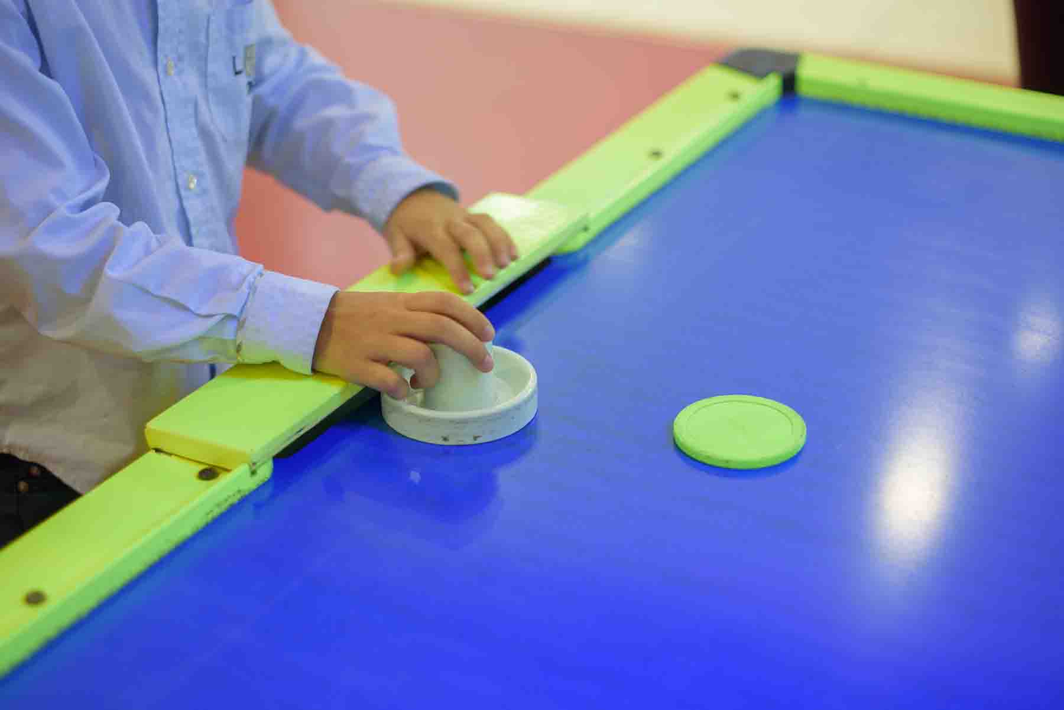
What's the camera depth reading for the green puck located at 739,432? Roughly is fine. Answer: 1.2m
